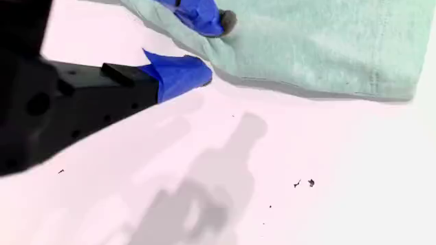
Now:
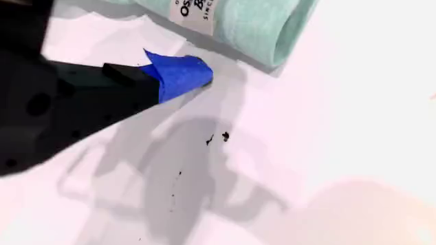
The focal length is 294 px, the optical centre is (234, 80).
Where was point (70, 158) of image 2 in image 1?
[158, 171]
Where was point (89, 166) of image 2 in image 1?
[175, 180]
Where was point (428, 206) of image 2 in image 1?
out of view
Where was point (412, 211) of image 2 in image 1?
out of view
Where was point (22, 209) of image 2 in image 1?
[111, 213]
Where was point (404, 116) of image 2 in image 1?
out of view
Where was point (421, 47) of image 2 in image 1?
out of view
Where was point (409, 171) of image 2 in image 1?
out of view
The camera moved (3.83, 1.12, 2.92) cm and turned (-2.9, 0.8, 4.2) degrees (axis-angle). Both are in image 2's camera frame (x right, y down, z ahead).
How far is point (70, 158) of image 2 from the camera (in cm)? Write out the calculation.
Same point in image 1: (158, 171)
Lens distortion: too large to triangulate
Depth by eye ≈ 15.2 cm
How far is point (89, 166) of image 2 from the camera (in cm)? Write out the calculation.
Same point in image 1: (175, 180)
Lens distortion: too large to triangulate
Depth by eye ≈ 14.7 cm
